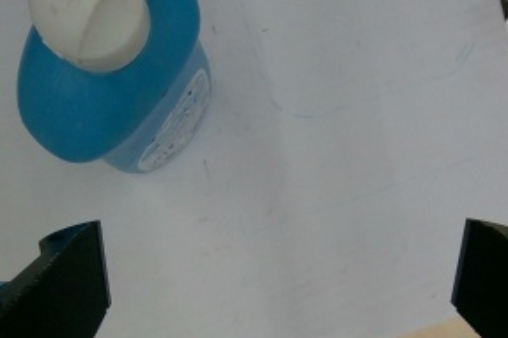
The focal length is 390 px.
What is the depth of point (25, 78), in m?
0.140
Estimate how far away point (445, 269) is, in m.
0.321
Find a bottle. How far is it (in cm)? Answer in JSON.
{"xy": [107, 61], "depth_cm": 11.5}
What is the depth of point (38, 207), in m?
0.297
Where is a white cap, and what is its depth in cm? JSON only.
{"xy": [94, 30], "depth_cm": 10.6}
